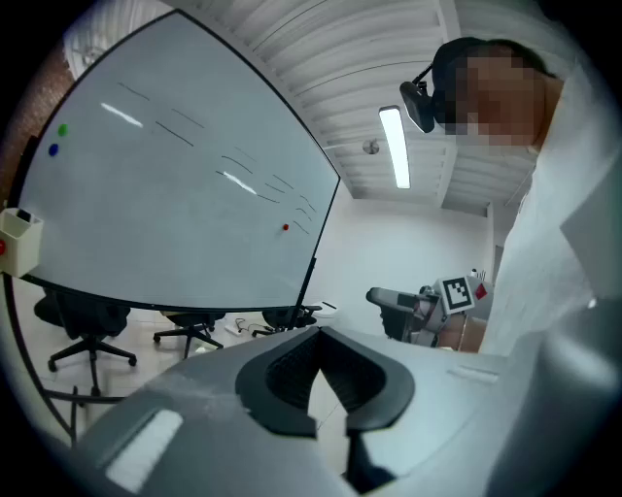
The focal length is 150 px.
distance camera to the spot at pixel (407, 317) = 23.4 cm
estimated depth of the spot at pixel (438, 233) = 200.8 cm
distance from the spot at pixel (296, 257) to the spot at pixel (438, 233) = 254.1 cm
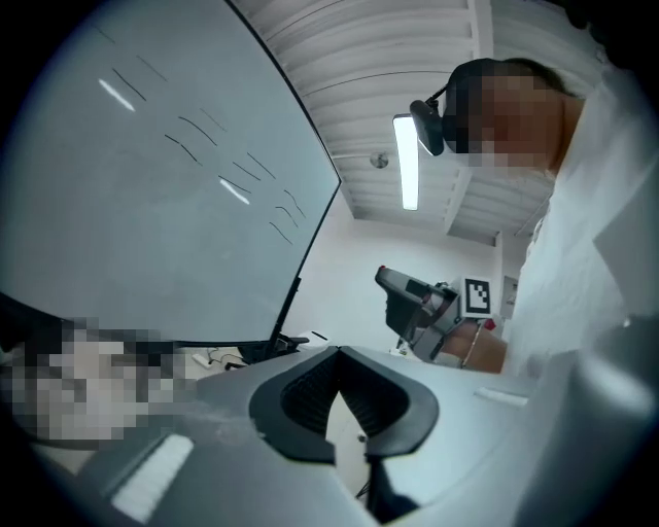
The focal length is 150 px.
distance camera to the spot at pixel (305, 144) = 51.8 cm
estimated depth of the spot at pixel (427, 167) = 154.3 cm
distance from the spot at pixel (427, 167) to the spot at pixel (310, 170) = 178.4 cm
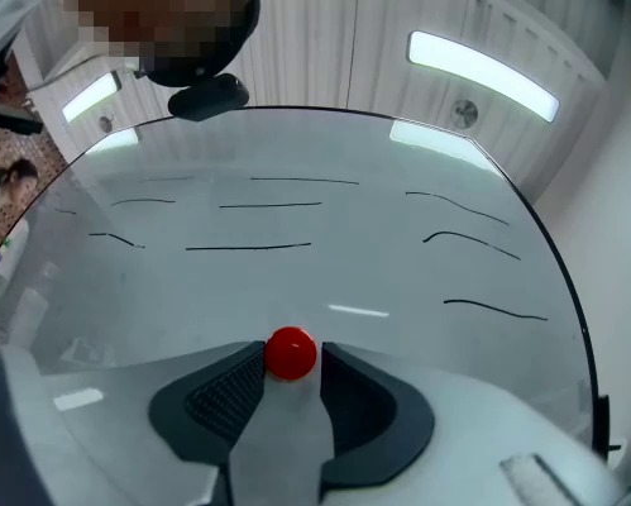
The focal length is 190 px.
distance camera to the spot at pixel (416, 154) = 27.9 cm
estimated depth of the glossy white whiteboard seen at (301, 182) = 20.8 cm
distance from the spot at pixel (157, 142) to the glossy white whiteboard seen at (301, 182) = 37.1 cm
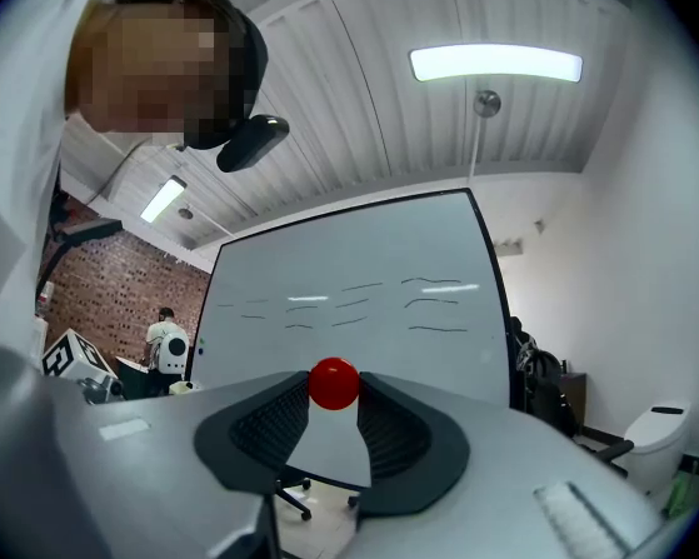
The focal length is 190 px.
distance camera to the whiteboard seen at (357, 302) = 54.6 cm
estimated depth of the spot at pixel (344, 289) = 57.4 cm
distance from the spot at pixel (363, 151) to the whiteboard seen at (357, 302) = 164.5 cm
